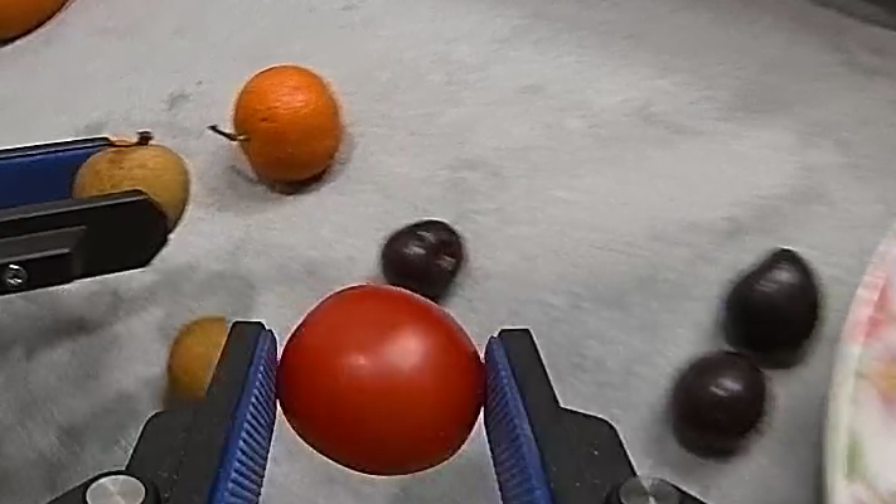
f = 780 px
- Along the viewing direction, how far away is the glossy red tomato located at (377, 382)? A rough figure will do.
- Approximately 11 cm.
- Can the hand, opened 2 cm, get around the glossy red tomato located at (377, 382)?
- No.
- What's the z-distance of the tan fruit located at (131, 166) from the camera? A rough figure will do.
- Approximately 18 cm.
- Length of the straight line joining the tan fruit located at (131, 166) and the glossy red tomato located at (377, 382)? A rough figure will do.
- Approximately 10 cm.
